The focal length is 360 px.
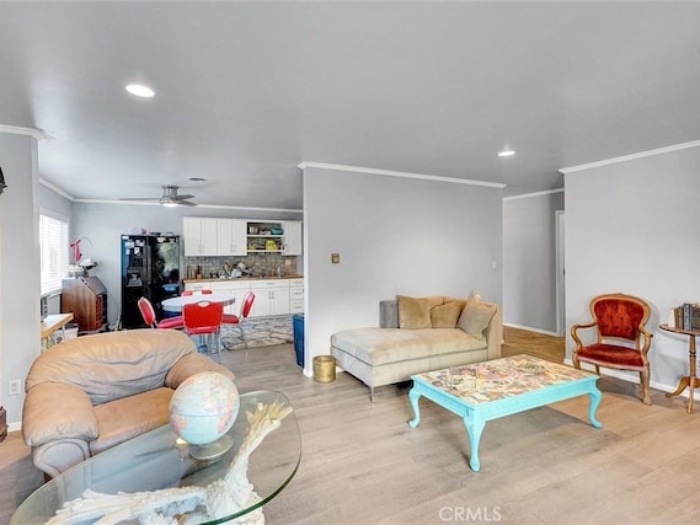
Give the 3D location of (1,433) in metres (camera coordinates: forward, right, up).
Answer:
(2.78, -2.64, -1.30)

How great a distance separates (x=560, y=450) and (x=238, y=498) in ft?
7.34

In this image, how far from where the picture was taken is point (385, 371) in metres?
3.50

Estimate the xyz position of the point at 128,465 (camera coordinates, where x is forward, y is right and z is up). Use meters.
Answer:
(1.67, -1.01, -0.93)

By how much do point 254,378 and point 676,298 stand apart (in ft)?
14.5

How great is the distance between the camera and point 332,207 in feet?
13.9

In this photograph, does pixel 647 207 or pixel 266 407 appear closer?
pixel 266 407

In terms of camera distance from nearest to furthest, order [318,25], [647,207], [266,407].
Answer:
[318,25], [266,407], [647,207]

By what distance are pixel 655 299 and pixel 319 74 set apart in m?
3.95

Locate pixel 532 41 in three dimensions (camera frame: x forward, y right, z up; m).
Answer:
(1.78, 0.89, 1.08)

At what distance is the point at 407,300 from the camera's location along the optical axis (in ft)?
14.3

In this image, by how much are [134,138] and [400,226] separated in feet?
9.89

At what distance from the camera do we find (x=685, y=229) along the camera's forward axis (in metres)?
3.49

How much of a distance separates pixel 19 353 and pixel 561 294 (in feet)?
22.0

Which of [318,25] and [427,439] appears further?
[427,439]

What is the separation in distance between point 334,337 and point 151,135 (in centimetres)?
269

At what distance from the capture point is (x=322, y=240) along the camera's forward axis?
13.7ft

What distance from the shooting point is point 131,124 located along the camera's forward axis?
290cm

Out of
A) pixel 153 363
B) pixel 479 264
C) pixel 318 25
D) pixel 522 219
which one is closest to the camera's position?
pixel 318 25

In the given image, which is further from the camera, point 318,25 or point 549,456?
point 549,456

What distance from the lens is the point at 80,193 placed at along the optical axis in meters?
6.02

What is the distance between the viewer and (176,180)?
16.8 ft

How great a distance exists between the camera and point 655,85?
226 cm
